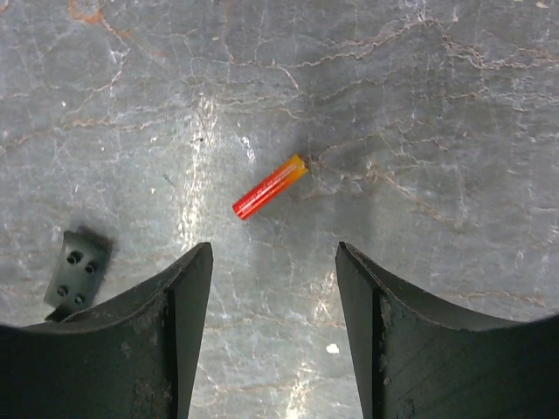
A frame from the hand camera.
Find the distance between the red-orange battery at (269, 187) and the camera. A rough figure will do.

It's roughly 17 centimetres from the lens.

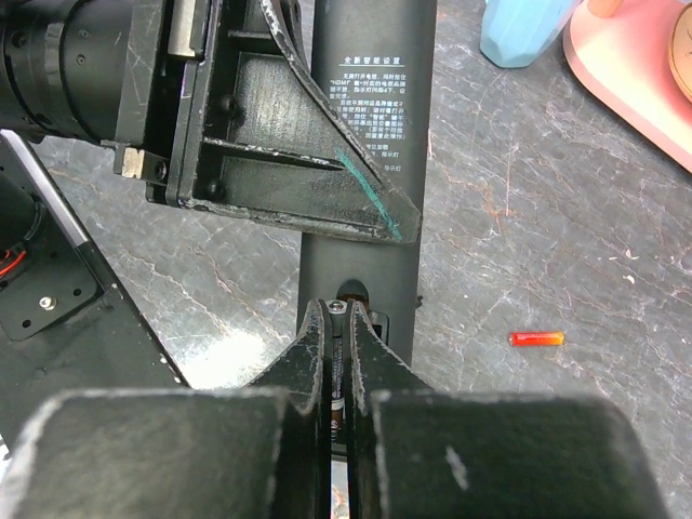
Find the distance between the thin cylinder at (337, 311) and the camera. A rough figure will do.

It's roughly 14 centimetres from the lens.

